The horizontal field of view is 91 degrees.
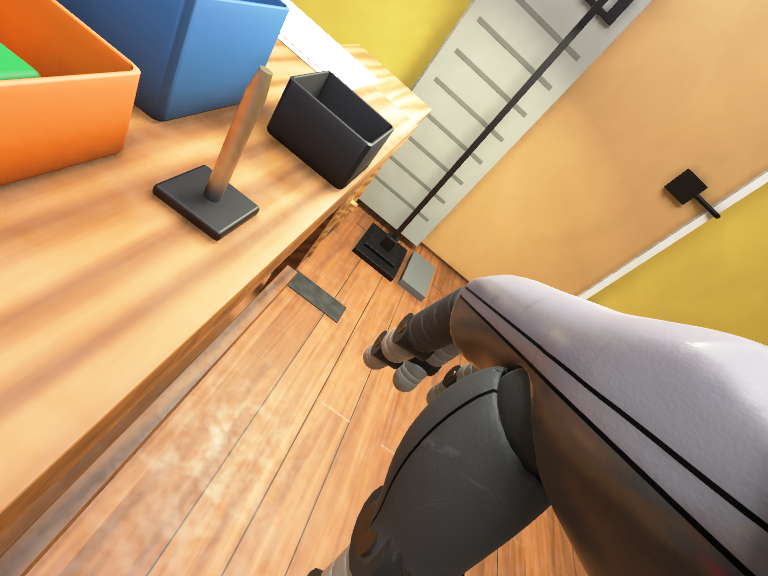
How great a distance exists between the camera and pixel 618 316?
7.1 centimetres

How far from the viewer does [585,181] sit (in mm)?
1815

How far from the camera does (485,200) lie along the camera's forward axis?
1991 mm

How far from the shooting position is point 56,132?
266mm

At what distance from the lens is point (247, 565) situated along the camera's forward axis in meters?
0.83

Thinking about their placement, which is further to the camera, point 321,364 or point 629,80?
point 629,80

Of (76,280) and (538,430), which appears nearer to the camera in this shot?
(538,430)

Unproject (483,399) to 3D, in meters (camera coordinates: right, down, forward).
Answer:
(0.020, 0.022, 0.074)

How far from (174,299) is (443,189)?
5.671ft

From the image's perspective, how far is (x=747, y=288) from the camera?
1969mm

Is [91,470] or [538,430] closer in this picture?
[538,430]

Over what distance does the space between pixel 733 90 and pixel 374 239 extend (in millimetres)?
1575

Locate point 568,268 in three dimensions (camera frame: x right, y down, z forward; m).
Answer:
(1.007, -0.106, 2.066)

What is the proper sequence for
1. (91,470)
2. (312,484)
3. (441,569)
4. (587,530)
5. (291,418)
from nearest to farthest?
(587,530)
(441,569)
(91,470)
(312,484)
(291,418)

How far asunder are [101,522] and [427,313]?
0.94 metres

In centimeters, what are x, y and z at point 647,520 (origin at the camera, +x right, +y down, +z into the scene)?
(3.1, 2.7, 4.4)

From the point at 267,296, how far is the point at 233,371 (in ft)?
0.92

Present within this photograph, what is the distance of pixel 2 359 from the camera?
8.09 inches

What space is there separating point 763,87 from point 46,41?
2179 mm

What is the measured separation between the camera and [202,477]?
2.901ft

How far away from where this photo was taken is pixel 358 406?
126.9 centimetres

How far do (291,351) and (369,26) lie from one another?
5.163 feet

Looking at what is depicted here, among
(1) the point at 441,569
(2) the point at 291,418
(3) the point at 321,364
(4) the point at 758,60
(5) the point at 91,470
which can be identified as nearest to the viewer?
(1) the point at 441,569
